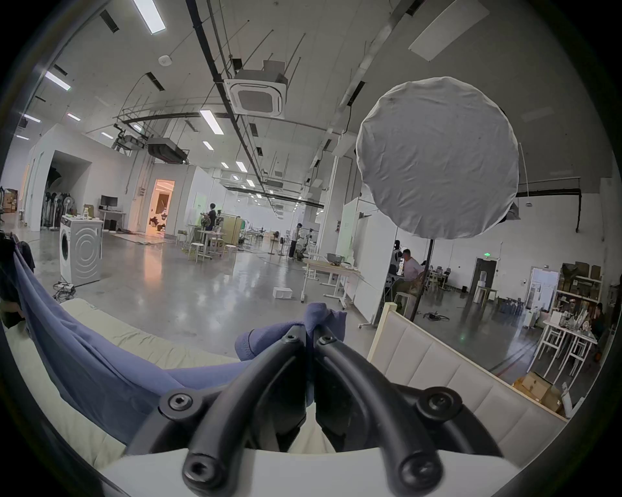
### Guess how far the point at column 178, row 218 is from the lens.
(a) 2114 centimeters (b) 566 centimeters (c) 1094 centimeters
(b) 566 centimeters

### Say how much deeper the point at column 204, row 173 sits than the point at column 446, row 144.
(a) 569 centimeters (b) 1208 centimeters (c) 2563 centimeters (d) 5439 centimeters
(a) 569 centimeters

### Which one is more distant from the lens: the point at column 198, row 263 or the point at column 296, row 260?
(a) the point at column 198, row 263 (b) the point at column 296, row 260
(b) the point at column 296, row 260

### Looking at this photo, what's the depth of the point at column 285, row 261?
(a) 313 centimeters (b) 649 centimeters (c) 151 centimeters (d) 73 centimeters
(b) 649 centimeters

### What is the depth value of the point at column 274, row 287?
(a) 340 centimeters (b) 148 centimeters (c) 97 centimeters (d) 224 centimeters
(a) 340 centimeters

